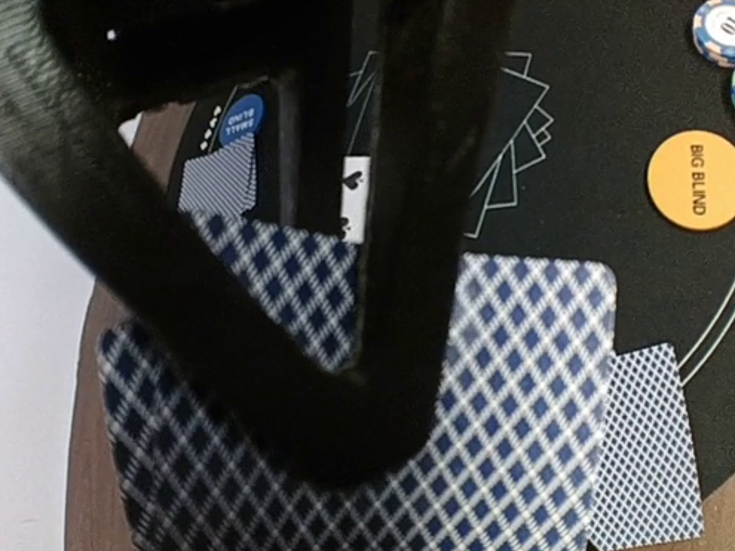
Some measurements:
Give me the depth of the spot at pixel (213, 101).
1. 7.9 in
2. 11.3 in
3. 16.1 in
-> 3
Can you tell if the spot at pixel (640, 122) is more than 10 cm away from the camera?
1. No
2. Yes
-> 2
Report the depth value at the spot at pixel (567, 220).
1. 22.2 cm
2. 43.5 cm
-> 1
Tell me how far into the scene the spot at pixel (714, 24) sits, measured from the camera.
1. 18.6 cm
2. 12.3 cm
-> 1
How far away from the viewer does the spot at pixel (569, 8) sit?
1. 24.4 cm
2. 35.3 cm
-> 1
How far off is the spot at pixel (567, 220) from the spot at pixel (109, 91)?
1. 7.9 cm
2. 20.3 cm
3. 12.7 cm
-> 2
